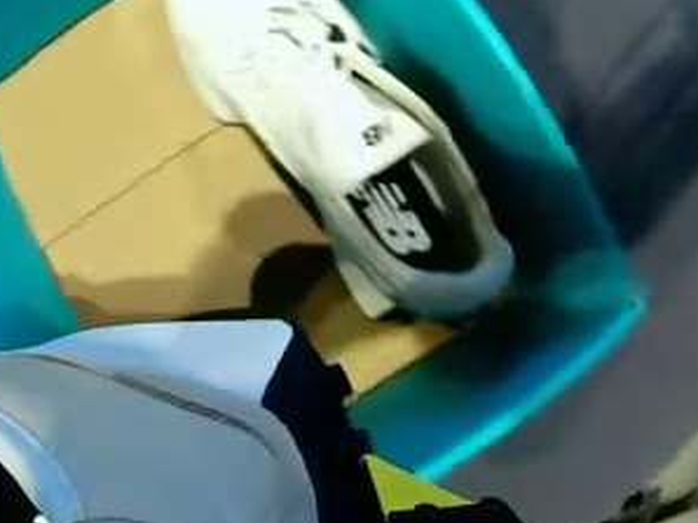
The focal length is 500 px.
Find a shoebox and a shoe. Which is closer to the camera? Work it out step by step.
Shoebox: at (64, 193), depth ~ 33.0 cm
Shoe: at (279, 59), depth ~ 24.4 cm
Compare the depths: 24.4 < 33.0
Answer: shoe
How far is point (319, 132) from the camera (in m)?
0.24
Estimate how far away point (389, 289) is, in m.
0.25
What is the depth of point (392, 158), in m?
0.23
